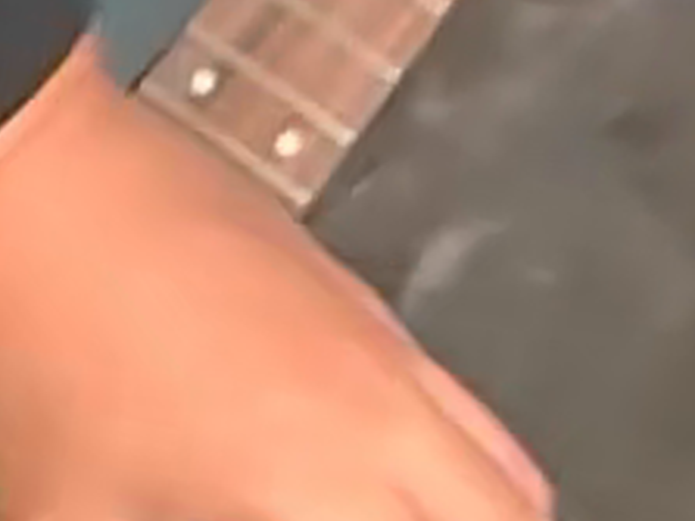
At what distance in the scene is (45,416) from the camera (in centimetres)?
38.5

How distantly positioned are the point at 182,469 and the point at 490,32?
0.673 ft

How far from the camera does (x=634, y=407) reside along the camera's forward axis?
0.53 metres

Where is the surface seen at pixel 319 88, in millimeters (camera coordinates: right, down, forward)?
(-7, -44, 499)

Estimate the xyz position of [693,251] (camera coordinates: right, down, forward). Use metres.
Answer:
(0.093, -0.003, 0.535)

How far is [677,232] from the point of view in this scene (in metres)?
0.54

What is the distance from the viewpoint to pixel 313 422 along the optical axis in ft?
1.24

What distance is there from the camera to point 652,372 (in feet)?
1.74

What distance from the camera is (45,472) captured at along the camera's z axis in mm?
388

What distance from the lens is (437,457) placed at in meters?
0.39

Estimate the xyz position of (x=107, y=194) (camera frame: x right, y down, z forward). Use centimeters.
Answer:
(-4.8, -1.3, 38.5)

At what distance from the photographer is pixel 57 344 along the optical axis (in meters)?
0.38

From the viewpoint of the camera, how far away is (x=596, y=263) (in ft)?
1.76
